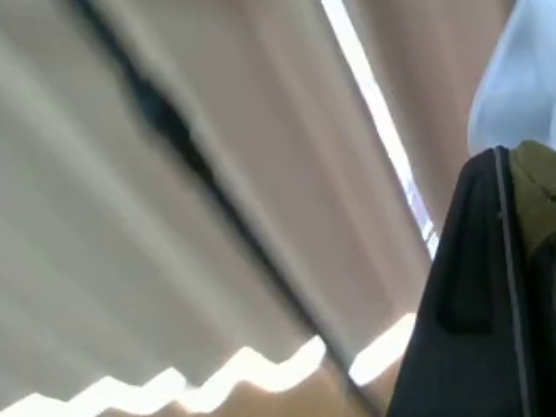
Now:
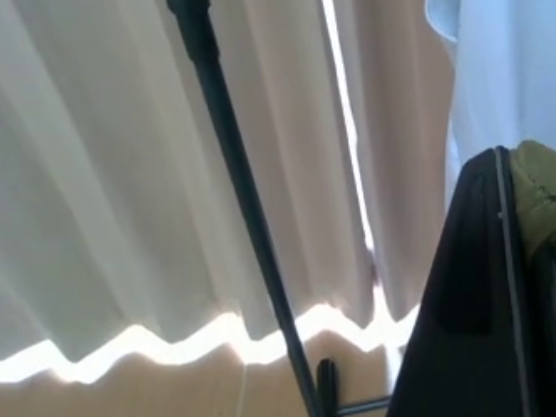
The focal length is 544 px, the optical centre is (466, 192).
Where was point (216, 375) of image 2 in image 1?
[318, 399]
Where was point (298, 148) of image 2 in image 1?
[354, 183]
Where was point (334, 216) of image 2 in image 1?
[402, 243]
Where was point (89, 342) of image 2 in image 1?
[206, 373]
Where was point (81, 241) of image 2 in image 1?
[177, 291]
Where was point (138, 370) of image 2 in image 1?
[250, 397]
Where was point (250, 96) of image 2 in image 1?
[295, 144]
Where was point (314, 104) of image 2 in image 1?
[359, 141]
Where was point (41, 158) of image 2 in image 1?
[125, 225]
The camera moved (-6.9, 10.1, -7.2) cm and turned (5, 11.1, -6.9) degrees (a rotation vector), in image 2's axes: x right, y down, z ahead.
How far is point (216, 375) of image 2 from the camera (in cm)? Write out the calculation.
Match in image 1: (318, 399)
Lens distortion: small
With the camera's turn undone = (318, 399) rotated by (-5, -11.1, 6.9) degrees = (158, 447)
Disparity in y = 447 - 375 = 72 px
Pixels from centre = 447 - 192 = 255 px
Depth = (focal length · move down - pixels from centre · move ahead) / disparity = (544 · 10.1 - 255 · (-7.2)) / 72 = (5494.4 - (-1836)) / 72 = 7330.4 / 72 = 101.8 cm
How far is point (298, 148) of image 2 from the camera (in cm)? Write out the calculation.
Match in image 1: (354, 183)
Lens distortion: small
With the camera's turn undone = (354, 183) rotated by (-5, -11.1, 6.9) degrees = (237, 211)
Disparity in y = 211 - 148 = 63 px
Pixels from centre = 211 - 192 = 19 px
Depth = (focal length · move down - pixels from centre · move ahead) / disparity = (544 · 10.1 - 19 · (-7.2)) / 63 = (5494.4 - (-136.8)) / 63 = 5631.2 / 63 = 89.4 cm
